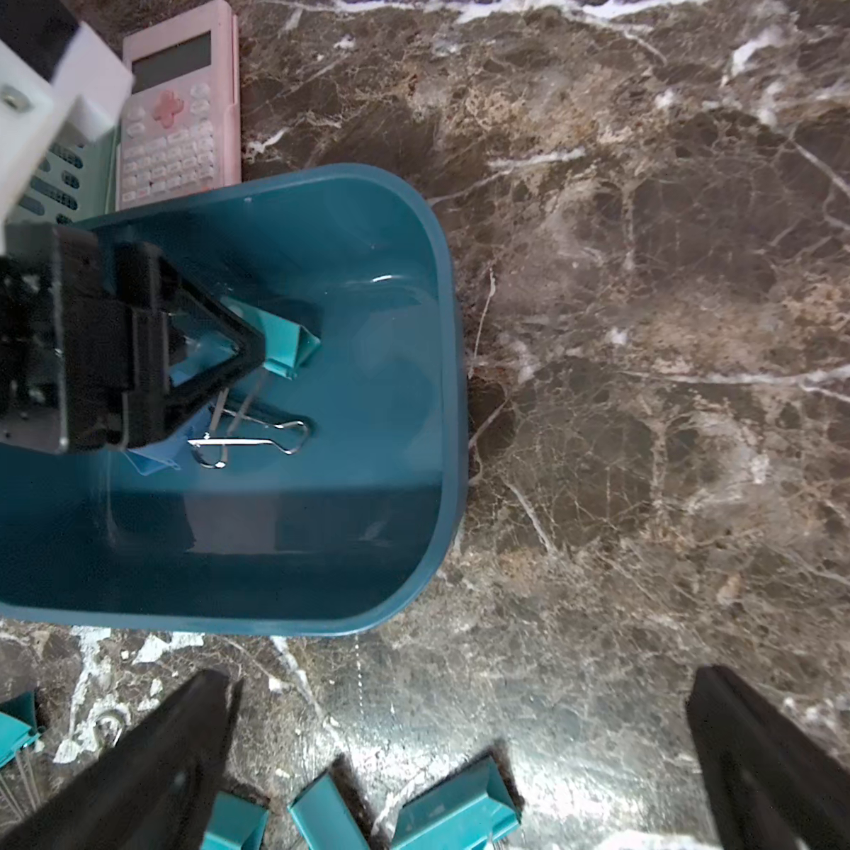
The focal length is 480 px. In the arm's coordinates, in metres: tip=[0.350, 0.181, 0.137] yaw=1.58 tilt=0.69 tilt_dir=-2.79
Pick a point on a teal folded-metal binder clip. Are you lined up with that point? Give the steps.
Teal folded-metal binder clip: pixel (292, 343)
Spot straight below the gripper: (531, 598)
Offset right in the picture ≈ -0.113 m
Offset up in the picture ≈ 0.111 m
Picture right, in the arm's axes = (cos(yaw), sin(yaw)) = (cos(1.58), sin(1.58)) = (-0.009, 1.000)
Picture up, in the arm's axes = (-sin(yaw), cos(yaw)) = (-1.000, -0.009)
Move = offset right * picture right + offset up * picture up = -0.113 * (-0.009, 1.000) + 0.111 * (-1.000, -0.009) = (-0.110, -0.114) m
Goal = tip + move = (0.350, 0.181) + (-0.110, -0.114) = (0.240, 0.067) m
Length of the move = sqrt((-0.110)^2 + (-0.114)^2) = 0.158 m
Lined up (within 0.02 m)? 0.158 >= 0.02, so no
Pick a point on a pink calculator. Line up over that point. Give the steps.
Pink calculator: pixel (179, 111)
Spot straight below the gripper: (531, 598)
Offset right in the picture ≈ -0.198 m
Offset up in the picture ≈ 0.253 m
Picture right, in the arm's axes = (cos(yaw), sin(yaw)) = (cos(1.58), sin(1.58)) = (-0.009, 1.000)
Picture up, in the arm's axes = (-sin(yaw), cos(yaw)) = (-1.000, -0.009)
Move = offset right * picture right + offset up * picture up = -0.198 * (-0.009, 1.000) + 0.253 * (-1.000, -0.009) = (-0.251, -0.200) m
Goal = tip + move = (0.350, 0.181) + (-0.251, -0.200) = (0.099, -0.019) m
Length of the move = sqrt((-0.251)^2 + (-0.200)^2) = 0.321 m
Already lined up (within 0.02 m)? 0.321 >= 0.02, so no
